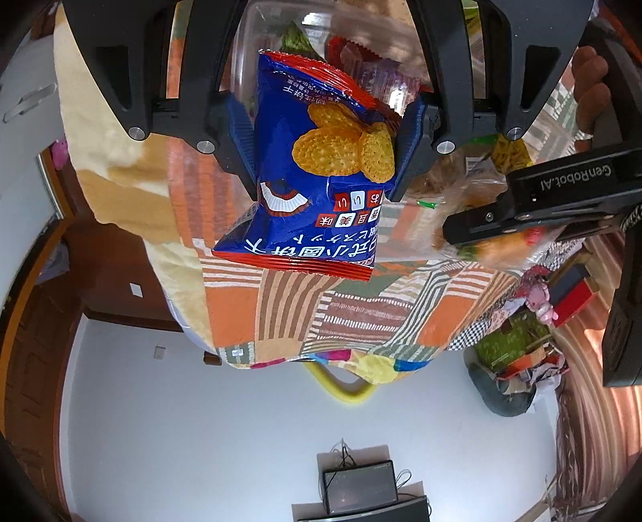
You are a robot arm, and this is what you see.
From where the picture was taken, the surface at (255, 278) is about 0.40 m away.
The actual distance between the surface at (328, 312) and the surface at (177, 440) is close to 1.35 m.
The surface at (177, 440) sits 0.92 m from the camera.
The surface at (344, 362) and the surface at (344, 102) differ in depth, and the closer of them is the surface at (344, 102).
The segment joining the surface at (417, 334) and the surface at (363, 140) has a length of 0.62 m.
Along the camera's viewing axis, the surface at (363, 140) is 0.08 m out.
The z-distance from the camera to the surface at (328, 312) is 0.51 m.
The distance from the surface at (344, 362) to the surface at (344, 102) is 0.78 m.
